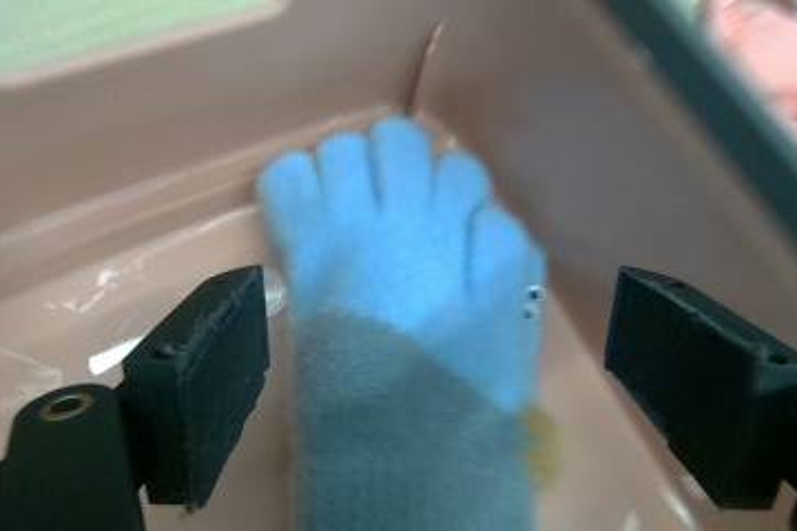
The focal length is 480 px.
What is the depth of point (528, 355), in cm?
13.3
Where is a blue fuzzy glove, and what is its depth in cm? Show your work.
Pixel: (415, 262)
Edge pixels: (294, 342), (536, 314)
Span in the image = √((536 - 294)² + (342 - 314)²) = 244 px
Actual span ≈ 7.1 cm
Depth = focal length · actual span / span in the image = 480 · 7.1 / 244 = 14.0 cm
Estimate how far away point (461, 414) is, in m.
0.11
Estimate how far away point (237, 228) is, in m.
0.16
